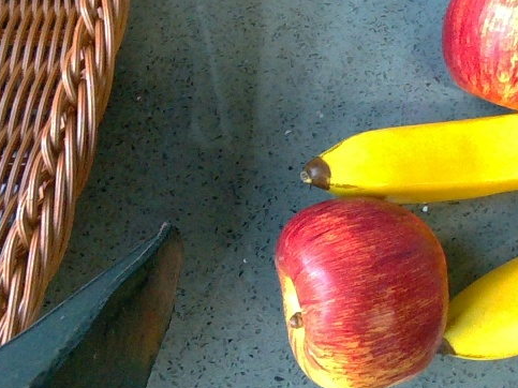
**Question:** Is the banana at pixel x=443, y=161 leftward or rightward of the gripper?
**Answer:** Right.

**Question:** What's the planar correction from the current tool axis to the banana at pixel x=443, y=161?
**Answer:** 2.0 inches to the right, 1.3 inches down.

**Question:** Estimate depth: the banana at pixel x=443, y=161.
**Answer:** 7.8 inches.

